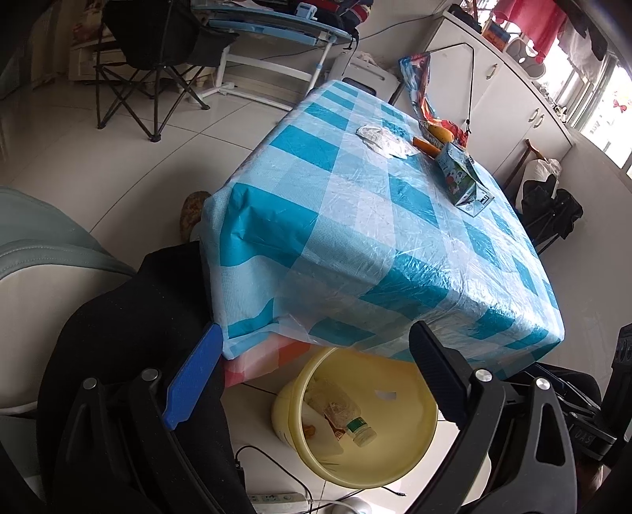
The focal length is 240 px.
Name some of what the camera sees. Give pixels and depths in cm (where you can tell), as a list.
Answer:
- yellow bin [410,455]: 23.4 cm
- milk carton [460,178]: 24.8 cm
- crumpled white wrapper [382,140]: 25.7 cm
- blue-checked table [335,237]: 14.3 cm
- folding chair [150,59]

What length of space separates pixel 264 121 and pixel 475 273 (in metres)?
1.225

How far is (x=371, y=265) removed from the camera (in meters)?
0.149

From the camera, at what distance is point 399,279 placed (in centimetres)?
15.3

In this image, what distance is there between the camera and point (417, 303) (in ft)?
0.542

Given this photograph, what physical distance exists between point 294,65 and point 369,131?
130.5cm

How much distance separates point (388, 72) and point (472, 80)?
1.539ft

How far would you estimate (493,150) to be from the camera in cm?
106.9

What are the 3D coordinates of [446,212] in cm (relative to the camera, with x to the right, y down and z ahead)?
(14.2, -4.7, 23.1)

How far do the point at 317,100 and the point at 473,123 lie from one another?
1.256 meters

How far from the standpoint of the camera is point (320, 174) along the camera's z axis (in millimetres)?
174

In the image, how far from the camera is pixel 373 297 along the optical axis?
0.170 metres

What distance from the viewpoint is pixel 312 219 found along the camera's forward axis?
0.465 ft

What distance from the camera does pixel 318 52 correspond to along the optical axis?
103.5cm

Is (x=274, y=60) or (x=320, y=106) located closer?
(x=320, y=106)

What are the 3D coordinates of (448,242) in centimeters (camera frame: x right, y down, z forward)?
(11.8, -1.3, 19.1)

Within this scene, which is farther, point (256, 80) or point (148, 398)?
point (256, 80)

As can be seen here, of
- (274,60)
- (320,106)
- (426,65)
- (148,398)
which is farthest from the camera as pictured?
(274,60)
